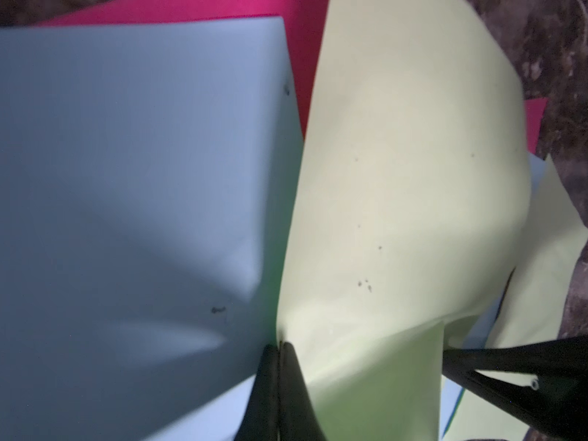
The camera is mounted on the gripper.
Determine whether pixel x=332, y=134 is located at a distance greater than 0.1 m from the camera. no
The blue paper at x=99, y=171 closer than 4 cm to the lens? no
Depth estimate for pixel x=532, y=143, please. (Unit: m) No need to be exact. about 0.19 m
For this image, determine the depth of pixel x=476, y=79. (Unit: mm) about 121 mm
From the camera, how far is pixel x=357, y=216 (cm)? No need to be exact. about 10 cm
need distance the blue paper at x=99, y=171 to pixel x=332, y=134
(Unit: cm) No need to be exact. about 7 cm
